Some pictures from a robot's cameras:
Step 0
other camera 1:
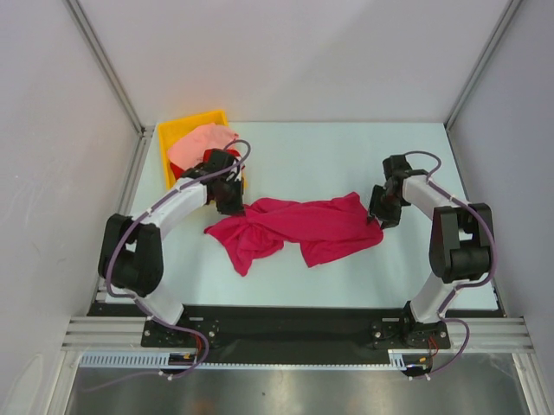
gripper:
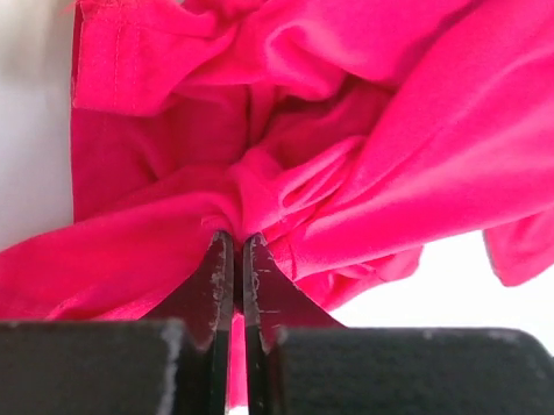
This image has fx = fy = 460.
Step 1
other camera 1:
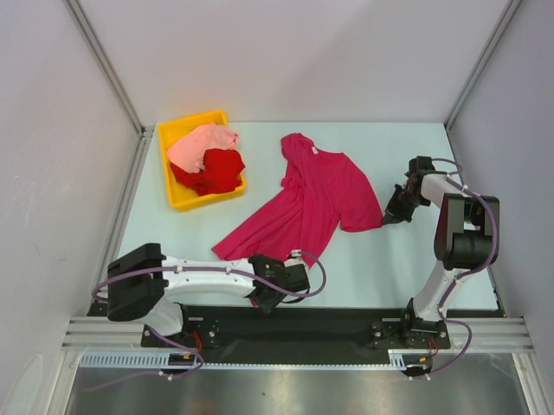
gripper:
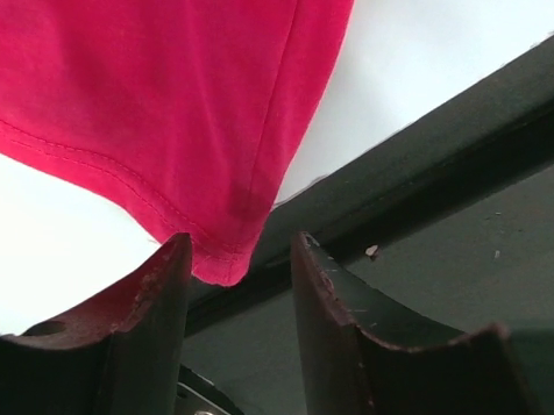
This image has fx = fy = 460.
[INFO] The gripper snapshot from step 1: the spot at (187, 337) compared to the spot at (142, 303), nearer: The spot at (142, 303)
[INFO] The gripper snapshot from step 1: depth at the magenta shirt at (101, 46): 13.7 cm
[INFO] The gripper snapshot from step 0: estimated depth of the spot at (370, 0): 17.3 cm
